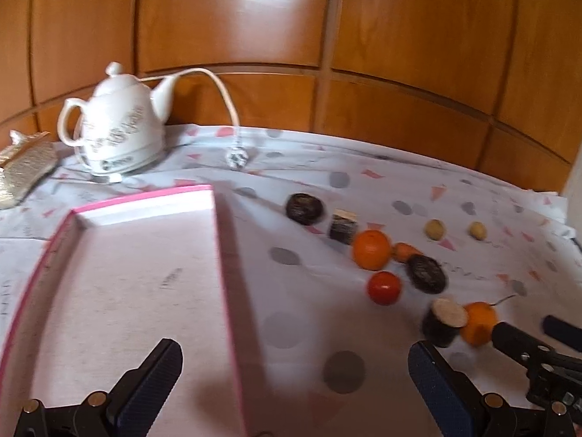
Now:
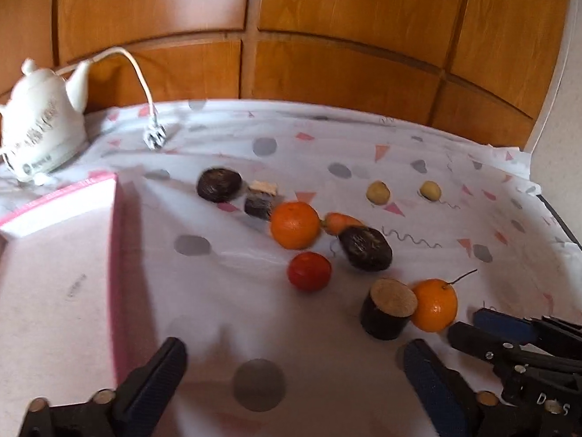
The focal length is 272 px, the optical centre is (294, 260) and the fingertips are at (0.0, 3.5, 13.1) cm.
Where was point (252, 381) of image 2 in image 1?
[339, 368]
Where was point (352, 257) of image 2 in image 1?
[415, 280]
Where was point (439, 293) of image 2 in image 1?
[484, 313]
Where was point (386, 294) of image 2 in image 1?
[444, 309]
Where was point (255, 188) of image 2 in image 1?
[339, 215]
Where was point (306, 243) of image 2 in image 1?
[380, 265]
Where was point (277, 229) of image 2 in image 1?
[359, 251]
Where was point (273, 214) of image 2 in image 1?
[355, 239]
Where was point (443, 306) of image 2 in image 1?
[486, 323]
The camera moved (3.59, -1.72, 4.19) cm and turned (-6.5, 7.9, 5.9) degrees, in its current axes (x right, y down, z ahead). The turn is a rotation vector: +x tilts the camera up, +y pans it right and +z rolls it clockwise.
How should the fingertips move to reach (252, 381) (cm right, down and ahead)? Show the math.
Match in image 1: (339, 368)
Lens distortion: too large to triangulate
Depth ≈ 14.4 cm
Right of the camera ≈ -2.4 cm
Down from the camera ≈ 6.9 cm
Offset = (right, down, depth) - fingertips = (-2.4, 6.9, 14.4) - (0.0, 3.5, 13.1) = (-2.4, 3.4, 1.3) cm
Would the fingertips close on that exact spot? no
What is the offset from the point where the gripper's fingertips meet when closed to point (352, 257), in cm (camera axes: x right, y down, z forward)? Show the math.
Match in image 1: (415, 280)
Lens distortion: too large to triangulate
Depth ≈ 20.5 cm
Right of the camera = (x - centre x) · depth / focal length = (352 - 294) · 20.5 / 272 = 4.4 cm
Down from the camera = (y - centre y) · depth / focal length = (257 - 260) · 20.5 / 272 = -0.2 cm
Offset = (right, down, depth) - fingertips = (4.4, -0.2, 20.5) - (0.0, 3.5, 13.1) = (4.4, -3.7, 7.4) cm
Would the fingertips close on that exact spot? no
